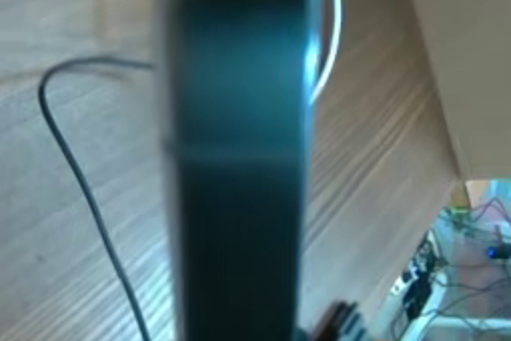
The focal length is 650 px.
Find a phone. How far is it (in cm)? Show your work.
Pixel: (247, 85)
Endpoints: (163, 139), (309, 139)
Span in the image = 309 - 163 = 146 px
Actual span ≈ 1.1 cm
Depth = focal length * actual span / span in the image = 650 * 1.1 / 146 = 4.9 cm
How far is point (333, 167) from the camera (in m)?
0.712
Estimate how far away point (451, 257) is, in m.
2.733
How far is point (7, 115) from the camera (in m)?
0.414
